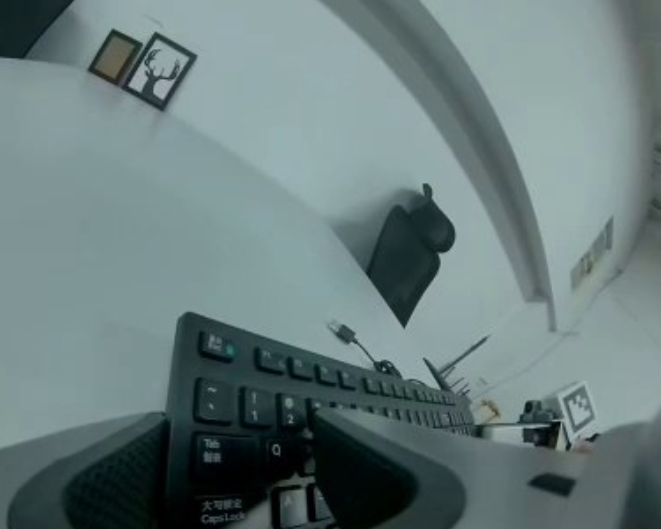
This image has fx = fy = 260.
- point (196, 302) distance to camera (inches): 6.3
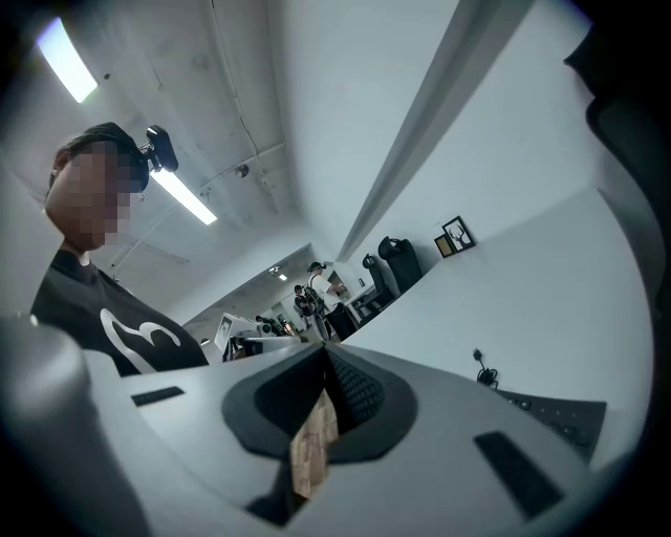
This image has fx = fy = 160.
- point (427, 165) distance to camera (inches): 30.2
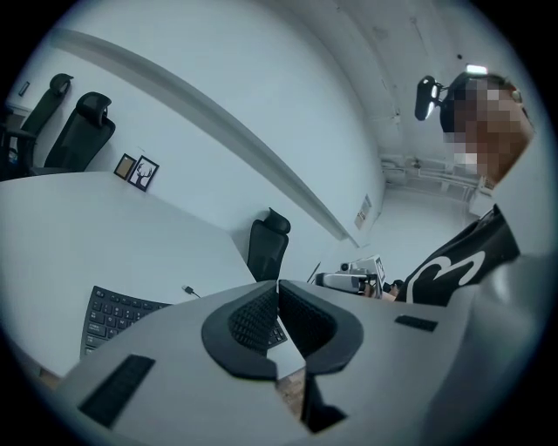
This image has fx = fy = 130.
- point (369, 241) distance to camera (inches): 93.2
